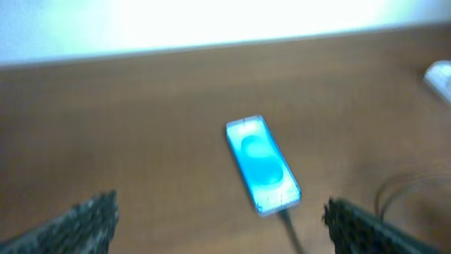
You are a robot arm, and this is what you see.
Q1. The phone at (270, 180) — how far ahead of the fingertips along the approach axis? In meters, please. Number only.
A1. 0.217

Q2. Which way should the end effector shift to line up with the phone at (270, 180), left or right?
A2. right

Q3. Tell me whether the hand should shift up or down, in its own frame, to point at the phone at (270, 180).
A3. down

